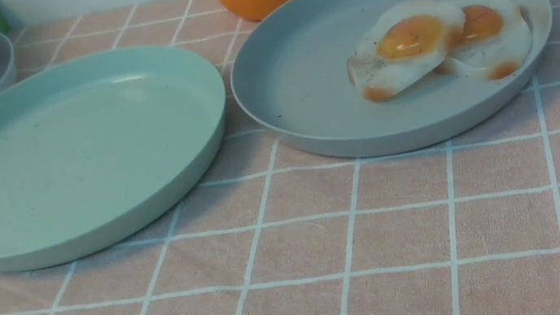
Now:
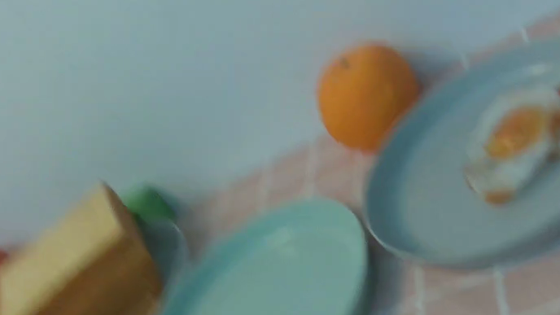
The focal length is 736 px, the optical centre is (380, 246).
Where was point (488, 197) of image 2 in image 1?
[367, 92]
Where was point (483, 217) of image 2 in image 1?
[356, 109]
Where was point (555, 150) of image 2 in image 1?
[445, 65]
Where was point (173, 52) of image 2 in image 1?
out of view
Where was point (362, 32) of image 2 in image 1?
out of view
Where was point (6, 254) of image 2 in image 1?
out of view
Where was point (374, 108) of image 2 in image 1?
out of view
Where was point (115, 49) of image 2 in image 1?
out of view
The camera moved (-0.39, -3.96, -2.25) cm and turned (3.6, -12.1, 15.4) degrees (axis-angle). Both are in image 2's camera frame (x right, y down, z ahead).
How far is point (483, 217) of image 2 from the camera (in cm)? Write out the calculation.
Match in image 1: (356, 109)
Lens distortion: small
Corrected for the turn = (356, 109) rotated by (-3.6, 12.1, -15.4) degrees = (481, 145)
Disparity in y = 145 - 217 = -72 px
Pixels from centre = 145 - 246 = -101 px
Depth = (focal length * move down - pixels from centre * move ahead) / disparity = (736 * (-3.96) - (-101) * (-2.25)) / (-72) = (-2914.56 - 227.25) / (-72) = -3141.81 / (-72) = 43.6 cm
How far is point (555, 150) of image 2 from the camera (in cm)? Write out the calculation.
Match in image 1: (445, 65)
Lens distortion: small
Corrected for the turn = (445, 65) rotated by (-3.6, 12.1, -15.4) degrees = (557, 76)
Disparity in y = 76 - 150 = -74 px
Pixels from centre = 76 - 246 = -170 px
Depth = (focal length * move down - pixels from centre * move ahead) / disparity = (736 * (-3.96) - (-170) * (-2.25)) / (-74) = (-2914.56 - 382.5) / (-74) = -3297.06 / (-74) = 44.6 cm
